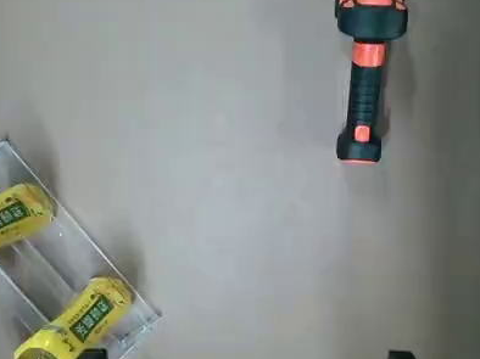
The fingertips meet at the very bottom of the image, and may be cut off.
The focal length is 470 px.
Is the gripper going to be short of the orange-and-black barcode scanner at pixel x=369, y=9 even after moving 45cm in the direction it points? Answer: Nope.
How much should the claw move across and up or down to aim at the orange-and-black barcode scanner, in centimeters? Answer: Relative to where the gripper currently aims, the orange-and-black barcode scanner lies 9.2cm right and 19.7cm up.
